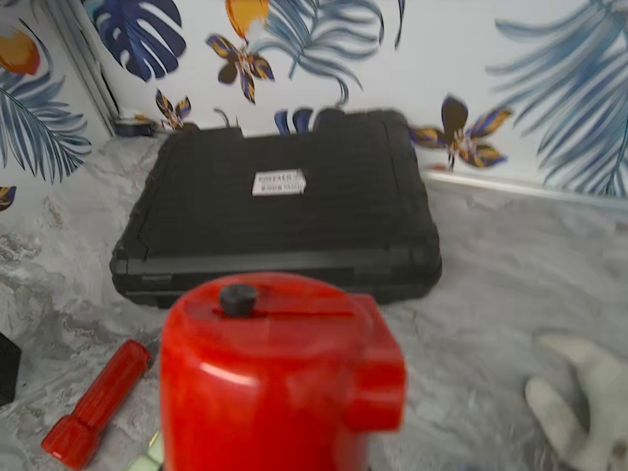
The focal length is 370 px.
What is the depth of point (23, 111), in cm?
68.4
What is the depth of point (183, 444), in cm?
6.5
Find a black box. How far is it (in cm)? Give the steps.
Location: (336, 223)
Opposite edges: (132, 210), (427, 204)
Size in pixels = √((427 - 132)² + (210 - 204)²) = 295 px
Physical size ≈ 35.4 cm
Distance from the camera = focal length × physical size / size in pixels = 370 × 35.4 / 295 = 44.4 cm
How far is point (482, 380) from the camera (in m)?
0.35
